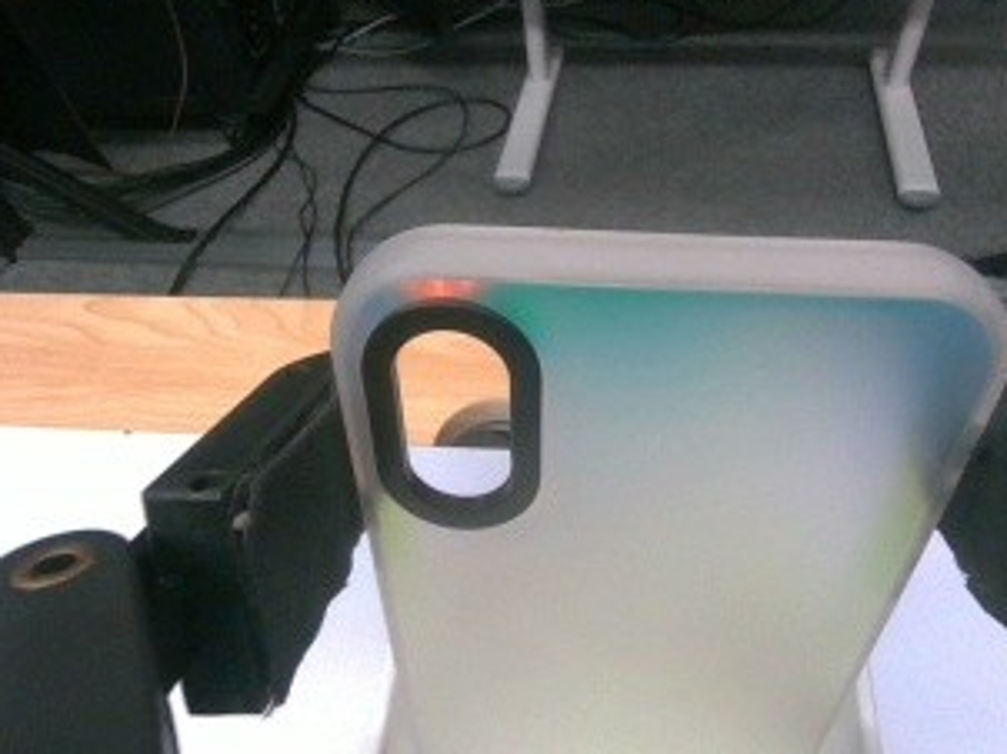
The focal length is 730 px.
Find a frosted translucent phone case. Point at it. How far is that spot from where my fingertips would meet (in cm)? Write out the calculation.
Where the fingertips would meet: at (629, 406), depth ≈ 11.2 cm
Frosted translucent phone case: at (638, 608), depth ≈ 9.3 cm
Forward = object depth - fingertip depth = 9.3 - 11.2 = -1.9 cm
Right of the fingertips ≈ 0.0 cm
Down from the fingertips ≈ 2.5 cm
Straight-line distance = √(forward² + right² + down²) = √((-1.9)² + 0.0² + 2.5²) = 3.1 cm
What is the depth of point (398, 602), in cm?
9.3
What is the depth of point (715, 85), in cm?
157.5
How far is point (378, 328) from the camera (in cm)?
7.2
